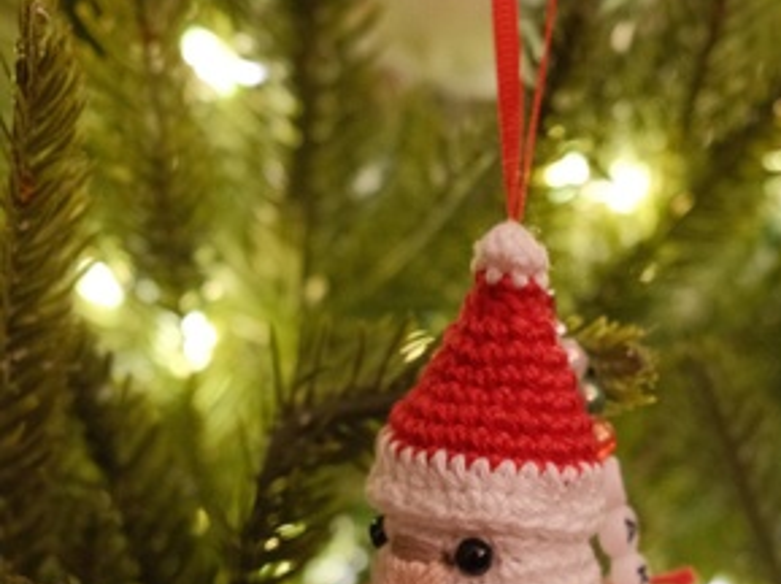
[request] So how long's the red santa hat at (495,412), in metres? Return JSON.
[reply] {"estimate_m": 0.037}
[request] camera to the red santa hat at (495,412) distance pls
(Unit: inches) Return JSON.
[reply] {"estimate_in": 11.6}
